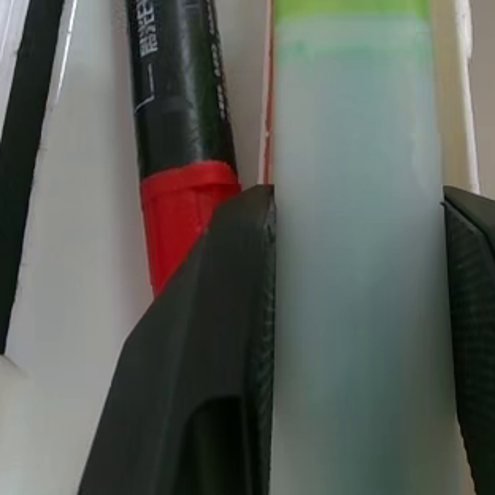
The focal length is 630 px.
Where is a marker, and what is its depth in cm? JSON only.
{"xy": [181, 111], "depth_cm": 11.6}
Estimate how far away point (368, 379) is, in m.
0.081
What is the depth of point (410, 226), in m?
0.088
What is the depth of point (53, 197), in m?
0.121
